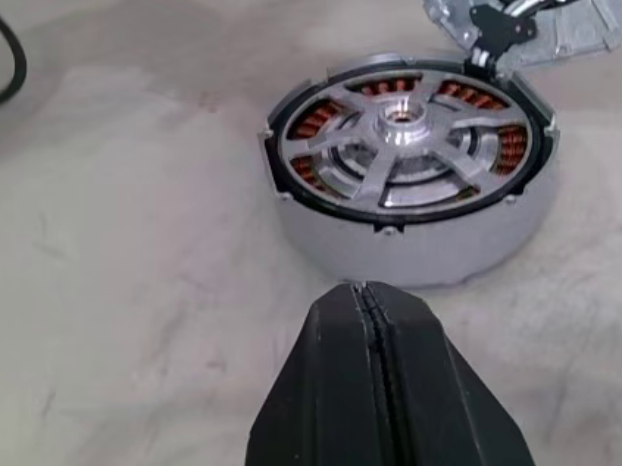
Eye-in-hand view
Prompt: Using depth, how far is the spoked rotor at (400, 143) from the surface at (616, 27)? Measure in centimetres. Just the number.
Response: 8.3

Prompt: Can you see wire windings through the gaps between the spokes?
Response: Yes, you can.

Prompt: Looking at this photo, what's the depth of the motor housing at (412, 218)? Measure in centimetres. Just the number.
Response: 16.4

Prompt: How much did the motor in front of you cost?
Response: I can't tell from the photo.

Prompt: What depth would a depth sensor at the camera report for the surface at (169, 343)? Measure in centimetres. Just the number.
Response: 17.2

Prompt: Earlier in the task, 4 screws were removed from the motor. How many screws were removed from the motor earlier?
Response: 4 screws

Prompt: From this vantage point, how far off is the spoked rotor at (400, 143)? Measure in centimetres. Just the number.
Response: 18.5

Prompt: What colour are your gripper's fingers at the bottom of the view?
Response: The gripper fingers are black.

